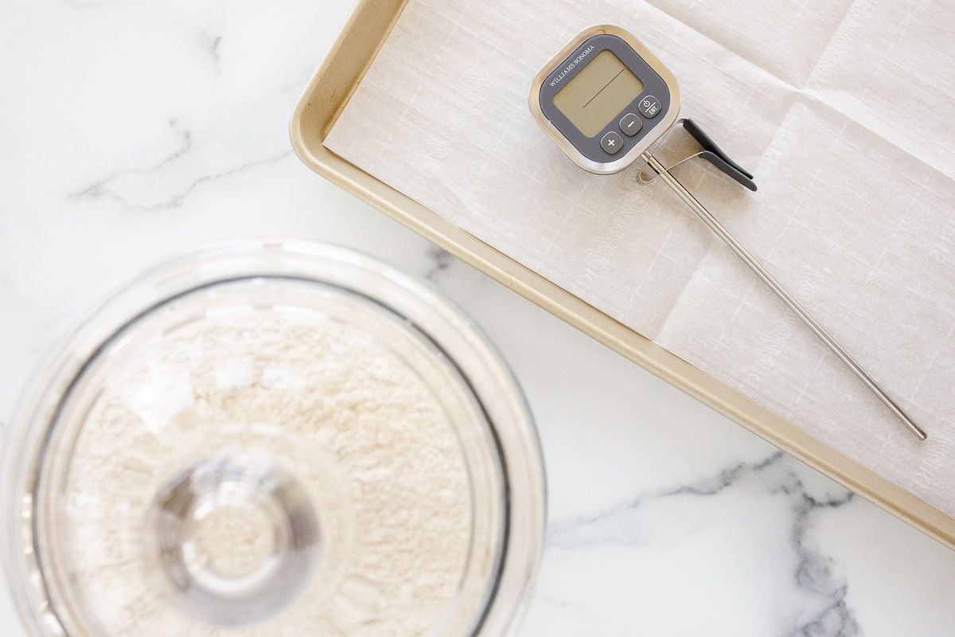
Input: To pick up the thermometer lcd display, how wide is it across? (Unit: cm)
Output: 3.2
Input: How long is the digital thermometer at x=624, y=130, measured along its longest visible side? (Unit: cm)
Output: 21.4
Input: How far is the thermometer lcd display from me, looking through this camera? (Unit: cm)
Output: 46.2
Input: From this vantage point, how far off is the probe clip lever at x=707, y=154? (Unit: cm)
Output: 46.0
